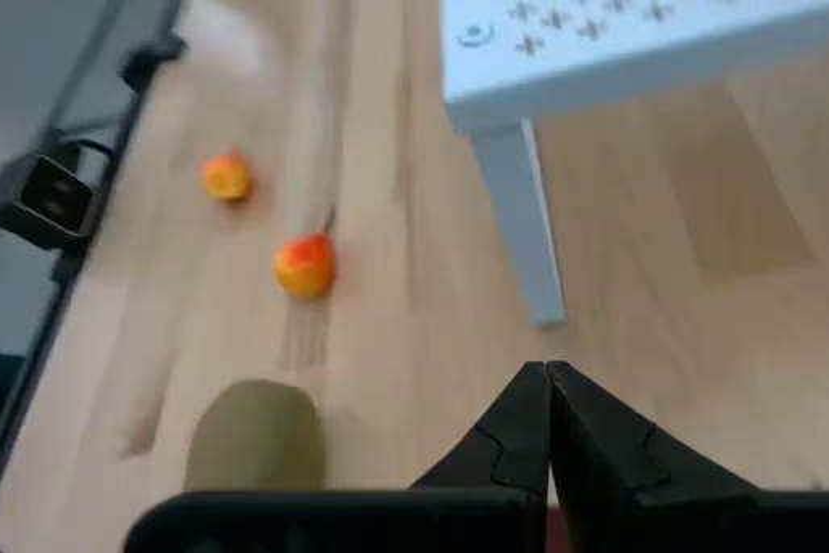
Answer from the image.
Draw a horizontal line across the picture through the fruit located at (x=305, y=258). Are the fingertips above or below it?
Below.
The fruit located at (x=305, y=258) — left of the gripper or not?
Yes.
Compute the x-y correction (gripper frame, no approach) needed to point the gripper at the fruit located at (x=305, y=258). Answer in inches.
Left by 4.3 in, then down by 0.9 in.
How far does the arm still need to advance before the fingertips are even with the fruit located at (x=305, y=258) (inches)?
Roughly 6.4 in.
